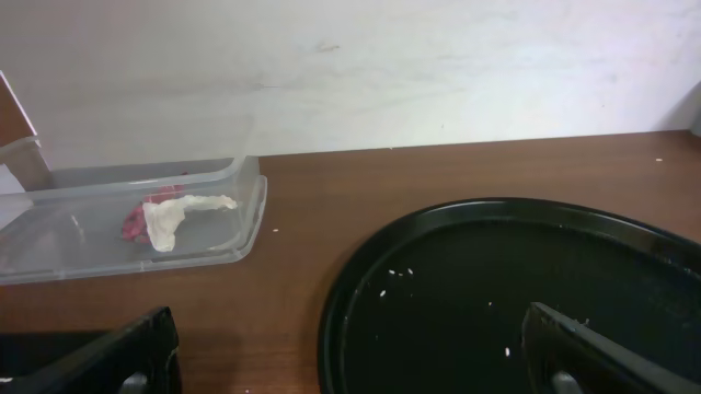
Fingertips: closer than 16 cm to the black tray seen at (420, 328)? (Y/N)
N.

